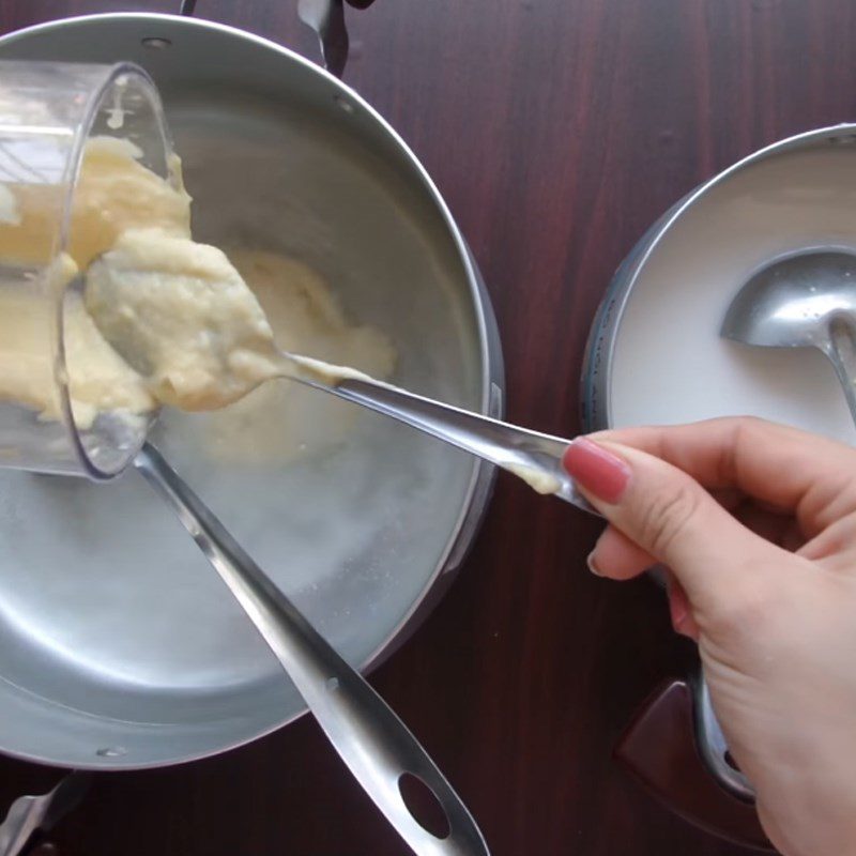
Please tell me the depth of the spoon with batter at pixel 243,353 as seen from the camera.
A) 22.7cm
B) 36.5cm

B

